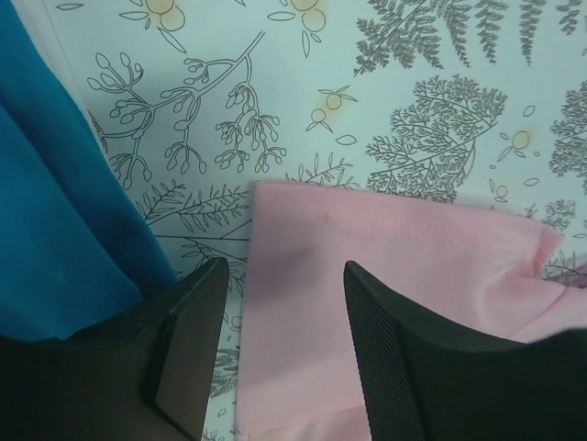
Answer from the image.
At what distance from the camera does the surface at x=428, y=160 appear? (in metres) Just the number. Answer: 0.169
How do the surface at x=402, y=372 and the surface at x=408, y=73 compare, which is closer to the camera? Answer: surface at x=402, y=372
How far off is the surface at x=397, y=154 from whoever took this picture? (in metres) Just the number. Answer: 0.166
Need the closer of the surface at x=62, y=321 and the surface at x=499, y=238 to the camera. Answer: surface at x=62, y=321
